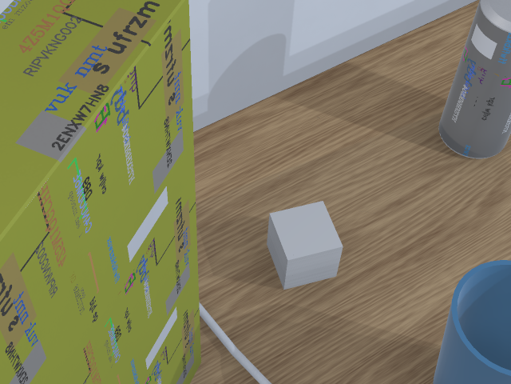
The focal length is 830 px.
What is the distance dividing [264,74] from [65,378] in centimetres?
45.1

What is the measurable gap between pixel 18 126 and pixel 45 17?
48mm

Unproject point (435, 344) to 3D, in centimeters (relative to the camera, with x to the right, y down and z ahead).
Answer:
(11.7, 9.9, 54.0)

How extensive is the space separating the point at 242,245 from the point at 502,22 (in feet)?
0.745

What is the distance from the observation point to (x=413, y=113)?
0.658 metres

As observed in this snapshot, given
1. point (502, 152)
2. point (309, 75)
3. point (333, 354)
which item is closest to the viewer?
point (333, 354)

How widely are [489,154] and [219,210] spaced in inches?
8.26

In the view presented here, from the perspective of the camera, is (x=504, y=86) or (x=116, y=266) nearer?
(x=116, y=266)

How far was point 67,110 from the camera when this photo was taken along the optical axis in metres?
0.252

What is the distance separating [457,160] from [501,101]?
7.0 cm

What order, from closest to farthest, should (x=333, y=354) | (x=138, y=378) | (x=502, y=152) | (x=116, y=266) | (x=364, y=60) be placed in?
(x=116, y=266) < (x=138, y=378) < (x=333, y=354) < (x=502, y=152) < (x=364, y=60)

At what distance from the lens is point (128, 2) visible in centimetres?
28.1

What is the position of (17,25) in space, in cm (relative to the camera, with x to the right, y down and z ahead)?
(-7.8, -5.5, 27.3)

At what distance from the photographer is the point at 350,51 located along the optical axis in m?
0.771

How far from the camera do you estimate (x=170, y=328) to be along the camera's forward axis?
1.391 feet

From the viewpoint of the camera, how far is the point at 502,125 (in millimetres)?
599

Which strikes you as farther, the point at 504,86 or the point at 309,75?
the point at 309,75

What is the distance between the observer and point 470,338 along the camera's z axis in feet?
1.693

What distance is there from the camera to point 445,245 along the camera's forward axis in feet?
1.921

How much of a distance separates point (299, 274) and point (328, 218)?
4.2cm

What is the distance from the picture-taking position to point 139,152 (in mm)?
295

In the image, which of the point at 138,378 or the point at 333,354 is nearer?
the point at 138,378

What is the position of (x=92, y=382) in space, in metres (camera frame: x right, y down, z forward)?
(-0.067, 0.078, 0.339)
